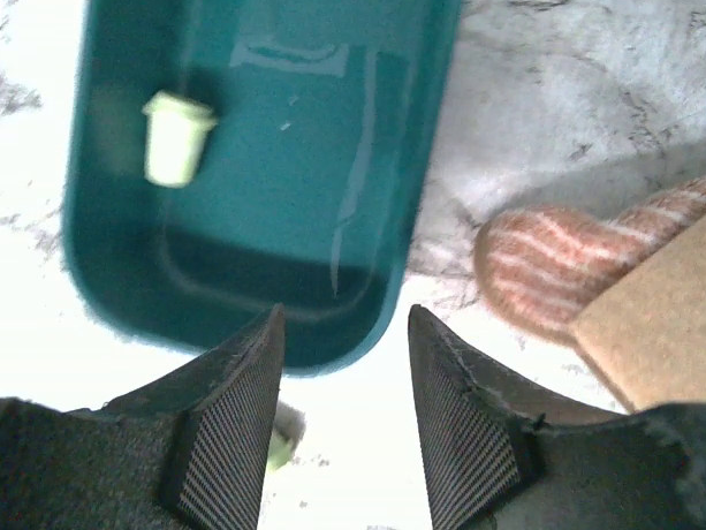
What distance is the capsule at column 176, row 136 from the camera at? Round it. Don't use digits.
Twenty-four centimetres.

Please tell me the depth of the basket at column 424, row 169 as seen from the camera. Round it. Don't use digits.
Nineteen centimetres.

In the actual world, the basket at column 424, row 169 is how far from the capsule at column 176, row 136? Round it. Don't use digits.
Fourteen centimetres.

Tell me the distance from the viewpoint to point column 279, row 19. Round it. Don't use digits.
Twenty-five centimetres.

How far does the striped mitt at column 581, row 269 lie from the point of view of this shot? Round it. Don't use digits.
Twenty-two centimetres.

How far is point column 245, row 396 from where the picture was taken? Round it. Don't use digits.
Ten centimetres.

